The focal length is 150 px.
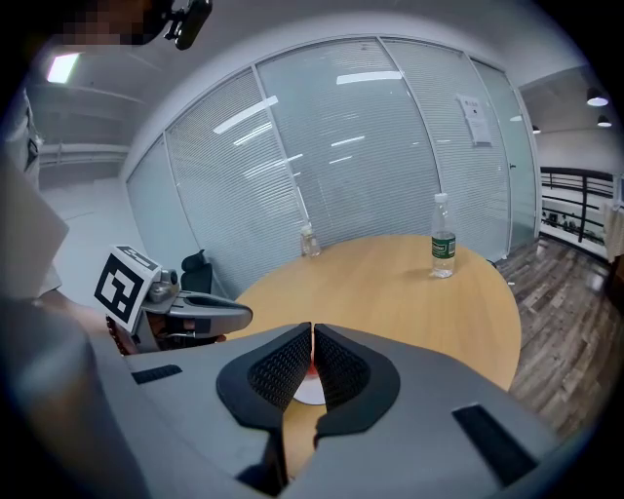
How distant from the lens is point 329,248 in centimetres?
92.7

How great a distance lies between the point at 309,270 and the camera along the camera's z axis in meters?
0.69

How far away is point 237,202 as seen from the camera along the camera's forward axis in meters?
1.03

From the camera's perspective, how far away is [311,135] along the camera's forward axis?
845 millimetres

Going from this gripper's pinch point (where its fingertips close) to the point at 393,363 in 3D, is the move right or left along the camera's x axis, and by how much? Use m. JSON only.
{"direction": "right", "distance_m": 0.042}

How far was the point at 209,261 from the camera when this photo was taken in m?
1.23

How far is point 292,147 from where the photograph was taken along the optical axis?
88.1cm

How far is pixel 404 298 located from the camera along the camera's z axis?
0.33 m

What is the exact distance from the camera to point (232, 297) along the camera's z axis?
134.0cm

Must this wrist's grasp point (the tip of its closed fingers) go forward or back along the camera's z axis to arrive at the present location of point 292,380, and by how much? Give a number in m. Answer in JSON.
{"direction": "back", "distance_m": 0.034}

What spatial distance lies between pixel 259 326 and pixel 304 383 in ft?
0.81

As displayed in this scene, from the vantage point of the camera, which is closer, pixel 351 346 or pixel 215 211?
pixel 351 346

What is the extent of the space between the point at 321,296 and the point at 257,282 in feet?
1.42

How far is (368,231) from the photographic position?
3.343ft

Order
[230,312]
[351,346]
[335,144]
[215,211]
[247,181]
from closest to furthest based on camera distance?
[351,346] → [230,312] → [335,144] → [247,181] → [215,211]

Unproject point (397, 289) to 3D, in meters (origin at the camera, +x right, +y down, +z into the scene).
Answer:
(0.232, 0.109, 0.369)

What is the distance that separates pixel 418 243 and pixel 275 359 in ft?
2.33

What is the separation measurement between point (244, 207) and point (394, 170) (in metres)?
1.12

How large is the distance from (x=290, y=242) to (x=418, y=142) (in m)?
1.21

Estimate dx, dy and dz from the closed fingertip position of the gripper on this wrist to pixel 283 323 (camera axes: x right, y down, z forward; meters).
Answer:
(-0.079, 0.155, 0.286)

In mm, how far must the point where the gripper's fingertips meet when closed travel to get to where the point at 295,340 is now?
26

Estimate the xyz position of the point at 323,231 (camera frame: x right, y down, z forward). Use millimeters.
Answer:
(70, -138, 1051)

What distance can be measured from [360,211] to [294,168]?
53.8 centimetres

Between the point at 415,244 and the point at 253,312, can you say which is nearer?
the point at 253,312

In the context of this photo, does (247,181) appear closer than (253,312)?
No

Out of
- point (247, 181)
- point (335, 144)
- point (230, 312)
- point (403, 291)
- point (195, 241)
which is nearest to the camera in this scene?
point (230, 312)

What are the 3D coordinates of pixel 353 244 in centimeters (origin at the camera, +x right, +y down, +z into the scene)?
(23.3, -3.8, 84.4)
